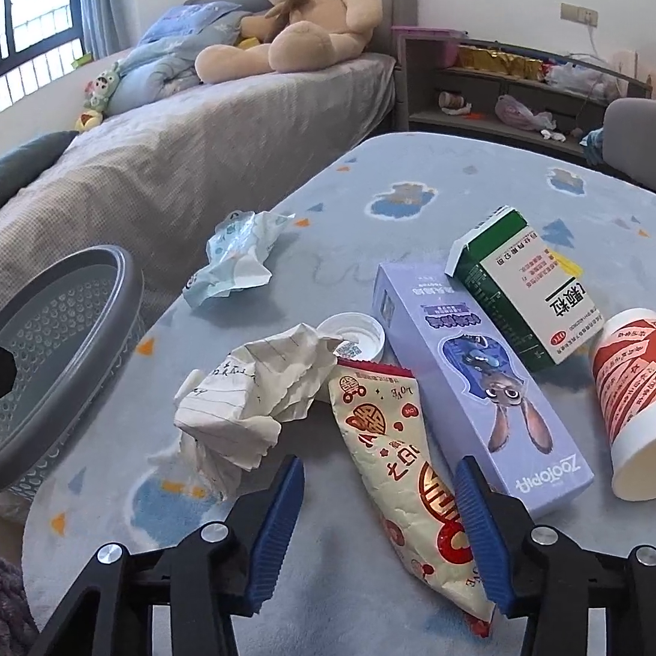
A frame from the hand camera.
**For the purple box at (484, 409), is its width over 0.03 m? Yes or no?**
Yes.

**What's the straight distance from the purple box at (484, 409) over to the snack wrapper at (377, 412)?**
~0.044 m

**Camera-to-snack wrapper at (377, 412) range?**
It's about 0.152 m away.

